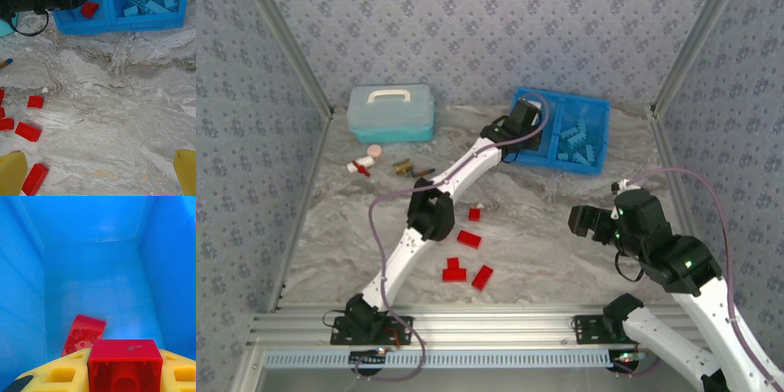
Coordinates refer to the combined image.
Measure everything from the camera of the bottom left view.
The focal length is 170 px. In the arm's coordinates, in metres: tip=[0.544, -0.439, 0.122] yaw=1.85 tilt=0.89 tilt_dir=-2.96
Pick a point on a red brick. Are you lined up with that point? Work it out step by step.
Red brick: at (125, 362)
Spot straight below the gripper: (124, 359)
Error right in the picture ≈ -0.003 m
Error up in the picture ≈ -0.003 m
Picture right, in the arm's axes = (cos(yaw), sin(yaw)) = (cos(1.85), sin(1.85)) = (-0.276, 0.961)
Picture up, in the arm's axes = (-sin(yaw), cos(yaw)) = (-0.961, -0.276)
Move = error right · picture right + error up · picture up = -0.003 · (-0.276, 0.961) + (-0.003) · (-0.961, -0.276) = (0.004, -0.002) m
New position = tip + move = (0.544, -0.439) + (0.004, -0.002) = (0.548, -0.441) m
Length of the move = √(0.004² + (-0.002)²) = 0.004 m
Lined up (within 0.02 m)? 0.004 < 0.02, so yes
